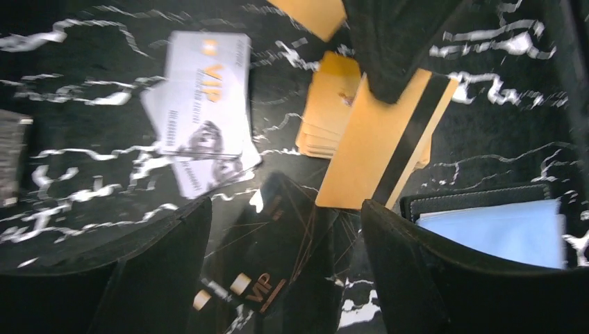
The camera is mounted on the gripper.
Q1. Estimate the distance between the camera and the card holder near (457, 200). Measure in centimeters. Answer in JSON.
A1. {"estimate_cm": 21.6}

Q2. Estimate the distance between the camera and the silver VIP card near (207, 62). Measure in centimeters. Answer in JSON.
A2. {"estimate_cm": 21.0}

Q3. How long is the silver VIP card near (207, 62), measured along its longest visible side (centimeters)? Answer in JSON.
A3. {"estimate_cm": 8.9}

